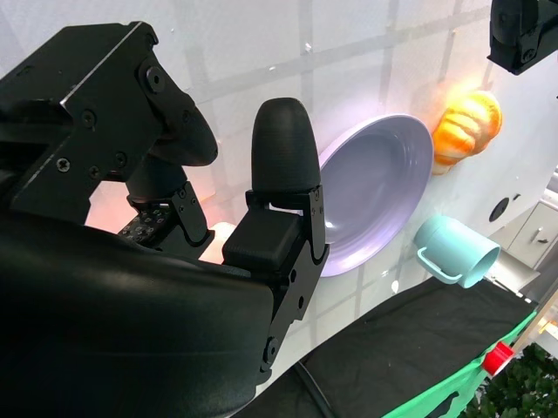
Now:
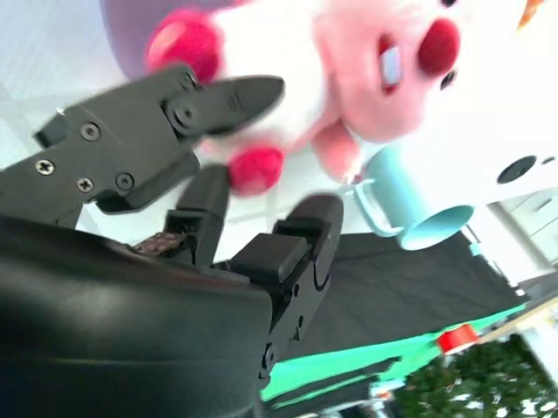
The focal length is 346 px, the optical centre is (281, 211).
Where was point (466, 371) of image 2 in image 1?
[498, 401]
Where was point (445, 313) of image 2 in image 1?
[480, 337]
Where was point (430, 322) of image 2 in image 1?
[472, 349]
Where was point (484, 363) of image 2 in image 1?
[512, 386]
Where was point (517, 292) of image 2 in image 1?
[526, 300]
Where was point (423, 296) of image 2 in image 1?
[457, 328]
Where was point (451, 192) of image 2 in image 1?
[483, 242]
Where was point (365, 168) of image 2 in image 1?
[414, 241]
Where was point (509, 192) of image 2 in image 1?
[497, 227]
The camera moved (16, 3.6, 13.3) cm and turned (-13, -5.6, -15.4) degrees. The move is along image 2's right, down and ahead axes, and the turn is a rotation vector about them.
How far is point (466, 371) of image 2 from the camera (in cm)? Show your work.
Same point in image 1: (498, 401)
Lens distortion: small
Corrected for the turn = (498, 401) rotated by (13, 5.6, 15.4) degrees = (474, 367)
Parallax in x = 474 − 466 = 8 px, too small to triangulate
Depth ≈ 340.2 cm
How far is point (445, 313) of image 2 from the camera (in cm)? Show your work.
Same point in image 1: (480, 337)
Lens distortion: small
Corrected for the turn = (480, 337) rotated by (13, 5.6, 15.4) degrees = (480, 310)
Parallax in x = 480 − 445 = 35 px
Pixels from centre = 480 − 281 = 199 px
Depth = (focal length × move right − pixels from centre × move ahead) ÷ parallax = (346 × 16 − 199 × 13.3) ÷ 35 = (5536 − 2646.7) ÷ 35 = 2889.3 ÷ 35 = 82.6 cm
